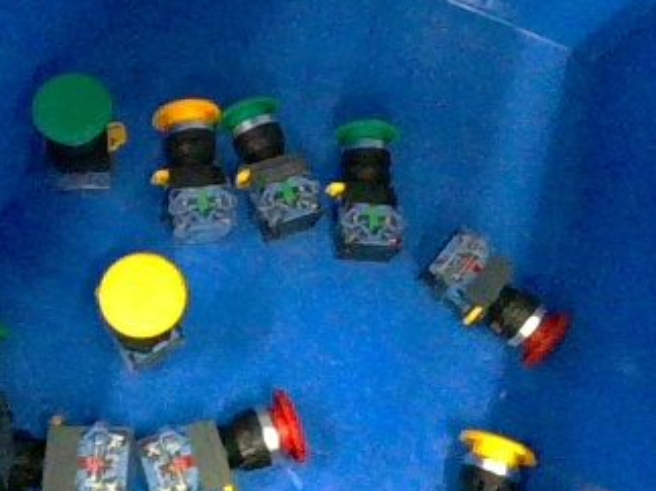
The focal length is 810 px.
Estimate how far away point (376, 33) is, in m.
0.503
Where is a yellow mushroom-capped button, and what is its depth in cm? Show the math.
Pixel: (141, 297)
Opposite edges: (106, 328), (185, 278)
Span in pixels = sqrt((185 - 106)**2 + (328 - 278)**2) = 93 px
Real span ~ 3.8 cm
Depth = focal length * real span / span in pixels = 810 * 3.8 / 93 = 33.1 cm
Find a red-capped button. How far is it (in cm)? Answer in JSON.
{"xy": [289, 425], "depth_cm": 35.9}
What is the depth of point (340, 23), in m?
0.501
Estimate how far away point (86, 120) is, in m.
0.370
